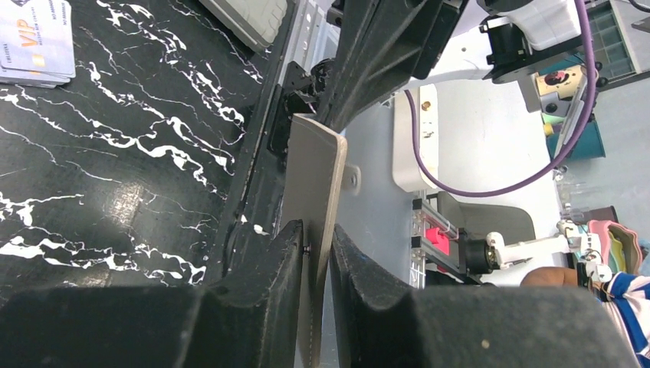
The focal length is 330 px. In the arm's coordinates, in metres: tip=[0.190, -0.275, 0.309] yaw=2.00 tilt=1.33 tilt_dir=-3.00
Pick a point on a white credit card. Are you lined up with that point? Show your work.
White credit card: at (34, 40)
Where the gripper would land if lowered vertically: (96, 263)
Gap right in the picture ≈ -0.096 m
Gap up in the picture ≈ 0.203 m
Picture right, in the arm's axes = (cos(yaw), sin(yaw)) = (cos(2.00), sin(2.00)) = (-0.416, 0.909)
Picture up, in the arm's axes = (-sin(yaw), cos(yaw)) = (-0.909, -0.416)
Move = gap right * picture right + gap up * picture up = -0.096 * (-0.416, 0.909) + 0.203 * (-0.909, -0.416) = (-0.145, -0.172) m
Target = tip + move = (0.190, -0.275) + (-0.145, -0.172) = (0.045, -0.447) m
Distance to move = sqrt((-0.145)^2 + (-0.172)^2) = 0.225 m
Lined up (within 0.02 m)? 0.225 >= 0.02, so no
